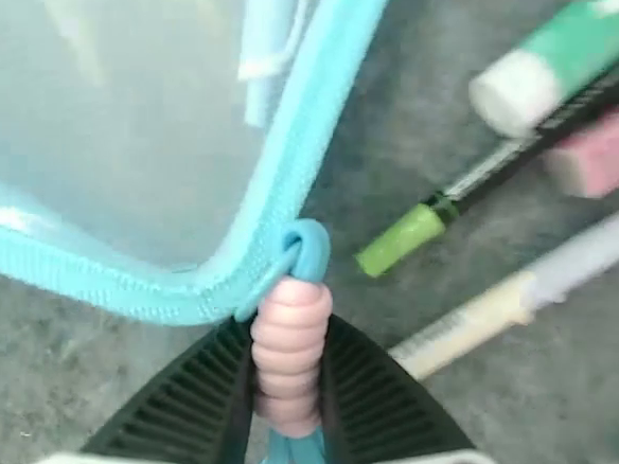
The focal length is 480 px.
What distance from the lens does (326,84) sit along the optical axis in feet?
0.383

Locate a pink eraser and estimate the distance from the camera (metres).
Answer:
(607, 148), 0.128 metres

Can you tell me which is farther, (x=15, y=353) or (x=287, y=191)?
(x=15, y=353)

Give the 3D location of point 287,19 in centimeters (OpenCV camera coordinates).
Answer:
(-0.6, -5.8, 13.3)

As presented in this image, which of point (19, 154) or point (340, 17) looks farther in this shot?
point (19, 154)

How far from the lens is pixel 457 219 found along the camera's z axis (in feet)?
0.470

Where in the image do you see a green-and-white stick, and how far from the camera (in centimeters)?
(570, 54), 12.1 centimeters

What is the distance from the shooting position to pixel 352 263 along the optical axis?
14.6 centimetres

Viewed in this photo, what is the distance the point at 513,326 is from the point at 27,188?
0.152 meters

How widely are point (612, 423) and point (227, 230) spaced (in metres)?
0.142

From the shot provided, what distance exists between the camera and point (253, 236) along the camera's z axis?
11.4cm

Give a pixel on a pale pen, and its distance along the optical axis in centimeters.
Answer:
(528, 291), 14.1 centimeters

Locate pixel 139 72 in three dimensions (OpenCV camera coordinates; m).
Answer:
(-0.047, -0.044, 0.136)

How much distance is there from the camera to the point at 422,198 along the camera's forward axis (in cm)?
14.2

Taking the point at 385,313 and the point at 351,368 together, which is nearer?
the point at 351,368

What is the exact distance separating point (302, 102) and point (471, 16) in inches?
2.26

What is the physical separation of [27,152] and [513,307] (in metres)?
0.148

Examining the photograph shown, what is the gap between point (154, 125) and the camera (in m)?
0.139

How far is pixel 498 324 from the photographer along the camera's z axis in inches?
5.60

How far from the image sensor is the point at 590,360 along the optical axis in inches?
5.98

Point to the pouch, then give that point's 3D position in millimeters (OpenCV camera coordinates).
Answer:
[113,144], at (-56, -25, 140)

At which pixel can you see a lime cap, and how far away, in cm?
(403,239), 13.7 cm
